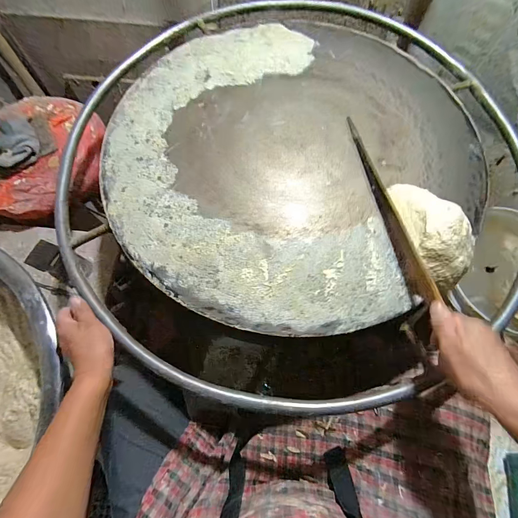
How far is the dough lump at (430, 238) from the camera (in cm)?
40.8
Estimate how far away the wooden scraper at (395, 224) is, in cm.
44.1
